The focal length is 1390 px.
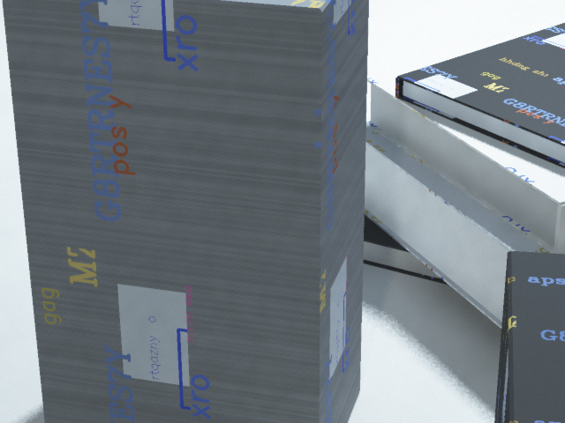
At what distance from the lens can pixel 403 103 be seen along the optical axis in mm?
562

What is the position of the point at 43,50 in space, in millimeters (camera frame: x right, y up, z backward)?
(-68, 46, -397)

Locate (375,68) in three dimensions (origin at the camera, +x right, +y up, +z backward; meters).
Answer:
(0.052, 0.081, -0.781)

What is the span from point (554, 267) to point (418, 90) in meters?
0.254

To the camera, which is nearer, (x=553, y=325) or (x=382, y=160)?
(x=553, y=325)

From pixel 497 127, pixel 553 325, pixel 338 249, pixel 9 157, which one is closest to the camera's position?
pixel 553 325

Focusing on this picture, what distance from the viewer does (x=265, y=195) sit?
0.399 m

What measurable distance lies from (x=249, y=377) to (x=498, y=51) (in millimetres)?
222

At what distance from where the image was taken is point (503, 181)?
51.3 cm

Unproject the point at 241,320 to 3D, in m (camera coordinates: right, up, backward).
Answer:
(-0.012, -0.033, -0.420)

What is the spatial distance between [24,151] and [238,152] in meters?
0.067

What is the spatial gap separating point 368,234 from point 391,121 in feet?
0.159

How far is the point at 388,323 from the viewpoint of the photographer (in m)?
0.536

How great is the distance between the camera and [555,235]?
0.487 m

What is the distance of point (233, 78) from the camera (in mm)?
385

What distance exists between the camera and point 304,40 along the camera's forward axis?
0.374 m

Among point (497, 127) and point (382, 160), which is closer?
point (497, 127)

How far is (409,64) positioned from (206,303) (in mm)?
393

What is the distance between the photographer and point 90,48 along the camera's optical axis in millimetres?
393

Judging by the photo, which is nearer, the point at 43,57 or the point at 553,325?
the point at 553,325

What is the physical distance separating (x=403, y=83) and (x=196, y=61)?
19.3 centimetres

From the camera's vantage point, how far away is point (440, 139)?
0.547m

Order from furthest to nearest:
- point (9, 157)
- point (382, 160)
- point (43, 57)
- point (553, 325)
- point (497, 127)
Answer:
point (9, 157) > point (382, 160) > point (497, 127) > point (43, 57) > point (553, 325)
